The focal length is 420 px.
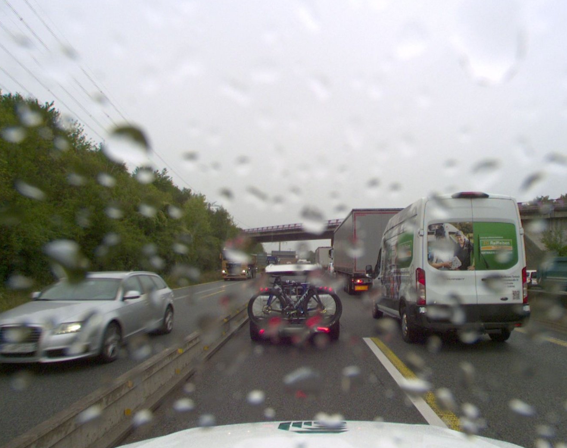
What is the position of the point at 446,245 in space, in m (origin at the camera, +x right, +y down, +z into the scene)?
(2.82, 0.37, 7.01)

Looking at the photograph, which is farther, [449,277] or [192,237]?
[192,237]

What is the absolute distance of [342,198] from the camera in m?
18.5

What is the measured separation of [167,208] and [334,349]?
38.5 metres

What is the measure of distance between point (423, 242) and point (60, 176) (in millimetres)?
26907

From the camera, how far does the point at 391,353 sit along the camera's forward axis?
6830mm

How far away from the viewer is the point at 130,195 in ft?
132

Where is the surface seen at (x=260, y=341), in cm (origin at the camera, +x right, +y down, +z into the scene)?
(-36, 200, 706)

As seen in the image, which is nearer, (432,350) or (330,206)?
(432,350)

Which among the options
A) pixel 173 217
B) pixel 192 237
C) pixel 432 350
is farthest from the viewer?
pixel 173 217

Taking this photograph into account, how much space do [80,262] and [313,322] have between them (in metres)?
22.3

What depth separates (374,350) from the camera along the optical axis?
716 cm

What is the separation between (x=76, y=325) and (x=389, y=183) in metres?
14.2

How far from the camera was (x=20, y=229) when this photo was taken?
18.5 m

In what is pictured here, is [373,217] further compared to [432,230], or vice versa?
[373,217]

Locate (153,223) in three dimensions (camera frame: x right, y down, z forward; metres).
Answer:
(-11.27, 0.09, 37.67)

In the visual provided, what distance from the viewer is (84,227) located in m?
26.7

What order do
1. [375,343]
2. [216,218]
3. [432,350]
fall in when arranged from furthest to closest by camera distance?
[216,218] > [375,343] > [432,350]

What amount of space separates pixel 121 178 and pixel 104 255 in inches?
739

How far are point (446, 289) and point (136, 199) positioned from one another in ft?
122

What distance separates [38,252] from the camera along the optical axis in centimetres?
2033

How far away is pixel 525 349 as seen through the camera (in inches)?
268

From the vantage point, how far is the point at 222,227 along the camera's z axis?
226 ft
